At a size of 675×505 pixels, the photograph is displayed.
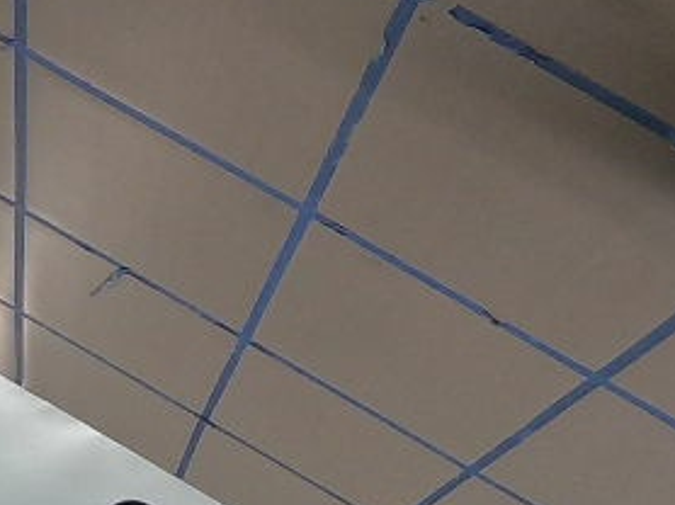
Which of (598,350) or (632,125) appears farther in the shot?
(598,350)

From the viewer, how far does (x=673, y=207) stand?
25.68 inches

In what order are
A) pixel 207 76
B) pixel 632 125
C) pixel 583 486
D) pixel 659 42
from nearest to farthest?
pixel 659 42 < pixel 632 125 < pixel 207 76 < pixel 583 486

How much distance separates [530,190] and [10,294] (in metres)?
0.690

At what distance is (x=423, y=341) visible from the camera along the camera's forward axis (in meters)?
0.886

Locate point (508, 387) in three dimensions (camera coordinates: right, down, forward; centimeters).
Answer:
(13.1, 10.5, 88.2)

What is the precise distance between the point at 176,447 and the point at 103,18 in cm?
71.0

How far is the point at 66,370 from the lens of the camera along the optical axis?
1.302 metres

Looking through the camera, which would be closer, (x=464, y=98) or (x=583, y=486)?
(x=464, y=98)

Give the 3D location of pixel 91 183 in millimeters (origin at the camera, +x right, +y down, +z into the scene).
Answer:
(-203, -57, 926)

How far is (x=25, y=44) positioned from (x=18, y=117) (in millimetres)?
98

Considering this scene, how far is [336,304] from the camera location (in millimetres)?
903

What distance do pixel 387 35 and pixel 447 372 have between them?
13.50 inches

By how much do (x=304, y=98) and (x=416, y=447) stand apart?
0.433 meters

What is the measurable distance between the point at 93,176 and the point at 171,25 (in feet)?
0.758

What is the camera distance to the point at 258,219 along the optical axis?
2.802 feet

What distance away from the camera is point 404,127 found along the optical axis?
2.300 ft

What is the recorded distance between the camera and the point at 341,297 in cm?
88.8

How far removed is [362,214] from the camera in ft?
2.597

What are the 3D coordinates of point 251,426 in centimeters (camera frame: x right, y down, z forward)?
(-9.0, 18.3, 117.7)

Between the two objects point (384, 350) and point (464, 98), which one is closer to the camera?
point (464, 98)

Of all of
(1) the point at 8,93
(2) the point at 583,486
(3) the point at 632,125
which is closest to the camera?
(3) the point at 632,125

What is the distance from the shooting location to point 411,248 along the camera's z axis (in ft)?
2.612
